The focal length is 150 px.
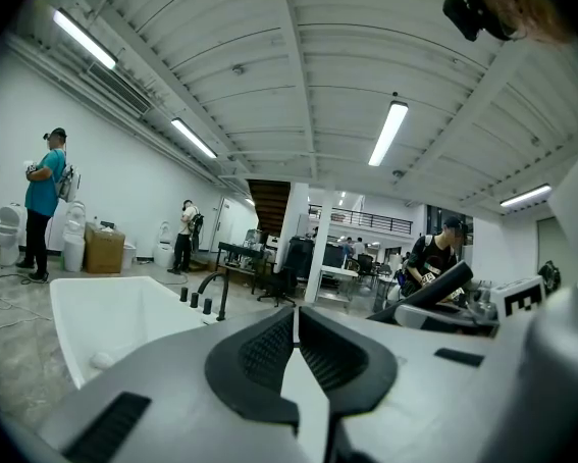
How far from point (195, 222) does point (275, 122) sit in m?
2.57

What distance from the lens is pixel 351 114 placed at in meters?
1.72

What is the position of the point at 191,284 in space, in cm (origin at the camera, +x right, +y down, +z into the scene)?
(-187.4, 100.1, 259.4)

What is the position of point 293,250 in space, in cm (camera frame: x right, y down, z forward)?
(8.2, 38.7, 312.3)

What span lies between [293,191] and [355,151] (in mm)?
1862

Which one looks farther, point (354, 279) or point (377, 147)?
point (354, 279)

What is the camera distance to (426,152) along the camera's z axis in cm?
181.0

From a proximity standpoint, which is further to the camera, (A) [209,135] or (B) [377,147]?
(A) [209,135]

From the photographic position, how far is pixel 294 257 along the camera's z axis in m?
3.08

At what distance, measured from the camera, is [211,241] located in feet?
16.71

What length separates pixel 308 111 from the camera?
166.0cm

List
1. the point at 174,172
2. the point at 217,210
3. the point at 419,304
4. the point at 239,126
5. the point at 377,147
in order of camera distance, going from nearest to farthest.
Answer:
the point at 419,304 → the point at 377,147 → the point at 239,126 → the point at 174,172 → the point at 217,210

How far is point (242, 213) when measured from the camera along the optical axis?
19.327ft

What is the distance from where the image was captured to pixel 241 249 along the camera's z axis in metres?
3.15

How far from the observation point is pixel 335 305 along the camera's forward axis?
10.143 feet

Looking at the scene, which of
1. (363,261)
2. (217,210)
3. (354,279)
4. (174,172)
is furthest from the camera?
(217,210)

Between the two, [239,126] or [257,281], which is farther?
[257,281]

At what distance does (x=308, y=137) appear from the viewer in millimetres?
2144

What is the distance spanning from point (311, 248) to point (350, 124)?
8.596ft

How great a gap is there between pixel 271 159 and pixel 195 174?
7.936ft

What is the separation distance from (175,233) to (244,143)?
298.9cm

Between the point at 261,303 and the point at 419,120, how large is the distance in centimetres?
369.5

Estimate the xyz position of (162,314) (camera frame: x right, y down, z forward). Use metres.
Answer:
(-0.843, 0.550, 0.786)
